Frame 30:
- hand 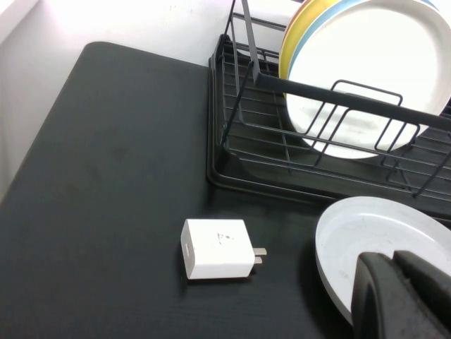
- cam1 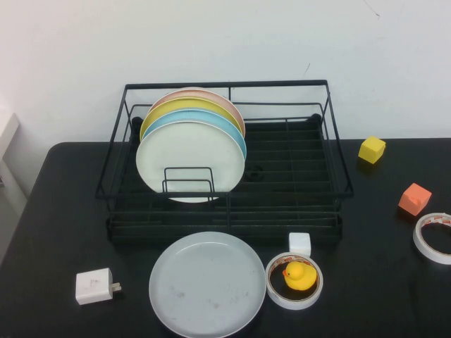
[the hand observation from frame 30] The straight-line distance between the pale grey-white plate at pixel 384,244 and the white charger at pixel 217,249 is 204 millimetres.
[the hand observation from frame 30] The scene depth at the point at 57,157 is 440 millimetres.
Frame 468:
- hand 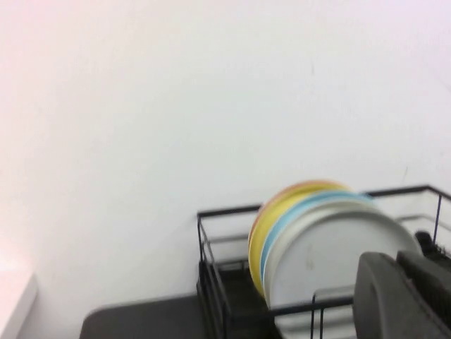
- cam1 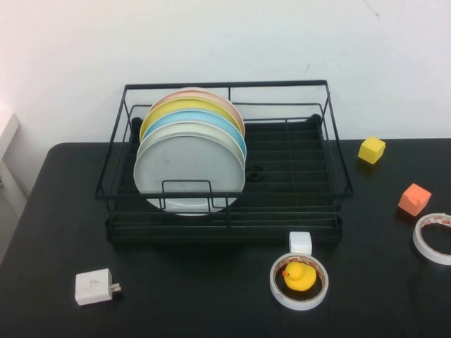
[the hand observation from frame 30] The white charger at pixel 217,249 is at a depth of 364 millimetres.
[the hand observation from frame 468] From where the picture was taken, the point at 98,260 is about 732 millimetres away.
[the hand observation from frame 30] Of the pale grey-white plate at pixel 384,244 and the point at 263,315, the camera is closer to the point at 263,315.
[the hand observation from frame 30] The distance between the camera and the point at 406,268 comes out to 99 millimetres.
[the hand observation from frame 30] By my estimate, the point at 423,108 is 515 millimetres from the camera.
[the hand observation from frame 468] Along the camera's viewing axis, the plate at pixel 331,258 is 528 millimetres out.
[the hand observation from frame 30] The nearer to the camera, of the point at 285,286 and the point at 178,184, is the point at 285,286.
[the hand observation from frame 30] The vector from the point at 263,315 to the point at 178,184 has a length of 166 millimetres.
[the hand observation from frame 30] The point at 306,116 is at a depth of 503 millimetres.
